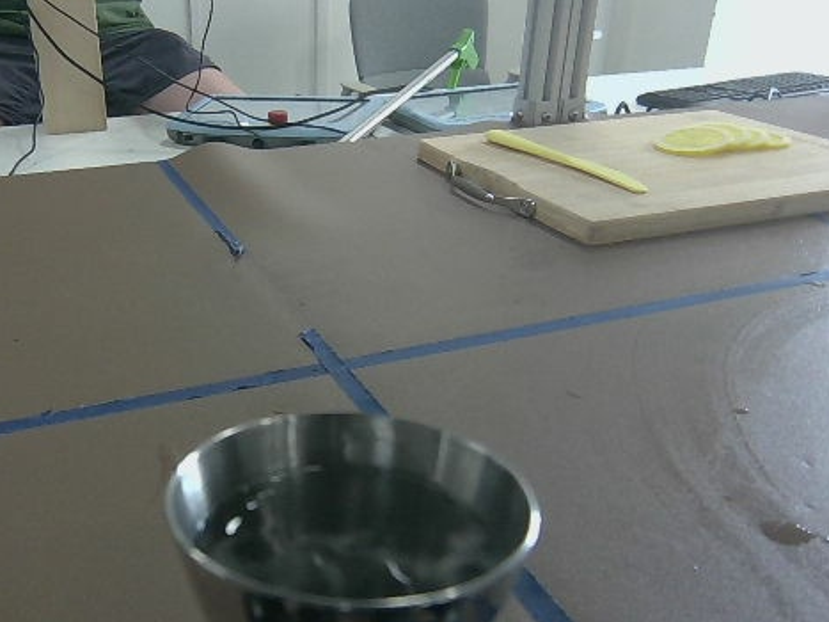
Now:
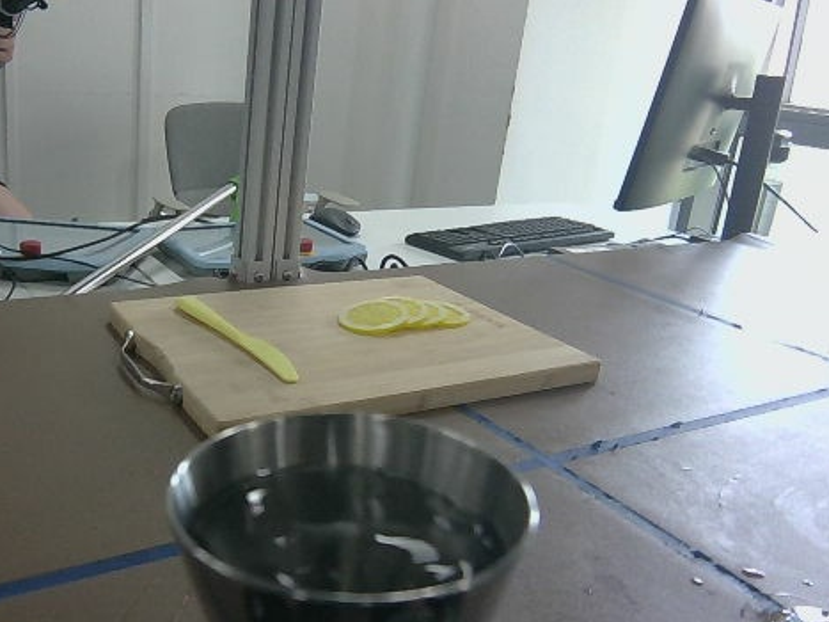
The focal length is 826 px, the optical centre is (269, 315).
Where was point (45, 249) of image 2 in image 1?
[291, 118]
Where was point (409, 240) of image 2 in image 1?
[641, 100]
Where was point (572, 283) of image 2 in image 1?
out of view
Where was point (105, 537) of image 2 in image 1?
[528, 309]
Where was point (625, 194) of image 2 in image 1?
out of view
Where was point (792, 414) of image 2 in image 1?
out of view
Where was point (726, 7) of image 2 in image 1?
out of view
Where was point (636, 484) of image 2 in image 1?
out of view
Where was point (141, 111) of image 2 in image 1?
out of view
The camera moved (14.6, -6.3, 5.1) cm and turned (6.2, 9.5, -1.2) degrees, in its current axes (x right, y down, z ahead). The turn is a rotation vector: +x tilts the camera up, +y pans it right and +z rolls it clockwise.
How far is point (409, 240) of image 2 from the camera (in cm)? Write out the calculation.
Match in image 1: (641, 100)
Lens distortion: small
Corrected for the turn = (641, 100) rotated by (-6.2, -9.5, 1.2) degrees = (484, 209)
Shift in x = 484 - 409 = 75 px
Pixels from centre = 484 - 269 = 215 px
Depth = (focal length · move right - pixels from centre · move ahead) / shift = (826 · 14.6 - 215 · 5.1) / 75 = (12059.6 - 1096.5) / 75 = 10963.1 / 75 = 146.2 cm
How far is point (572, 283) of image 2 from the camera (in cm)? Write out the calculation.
Match in image 1: out of view, so can't triangulate
Depth by eye ≈ 92.1 cm
